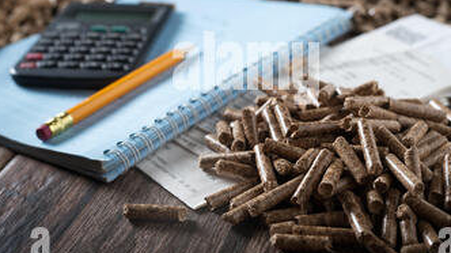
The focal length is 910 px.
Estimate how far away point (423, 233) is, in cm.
33.5
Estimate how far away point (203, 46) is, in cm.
45.1
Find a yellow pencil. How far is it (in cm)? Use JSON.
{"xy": [109, 94], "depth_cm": 40.4}
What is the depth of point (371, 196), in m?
0.342
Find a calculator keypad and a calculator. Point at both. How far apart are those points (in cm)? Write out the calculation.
Calculator keypad: at (86, 49), depth: about 43.4 cm
Calculator: at (91, 45), depth: about 43.8 cm
Difference across the image: about 0.3 cm
Depth difference = 43.8 - 43.4 = 0.4 cm
Distance = sqrt(difference across the image^2 + depth difference^2) = sqrt(0.3^2 + 0.4^2) = 0.5 cm
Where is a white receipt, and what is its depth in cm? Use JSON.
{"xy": [347, 64], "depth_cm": 44.8}
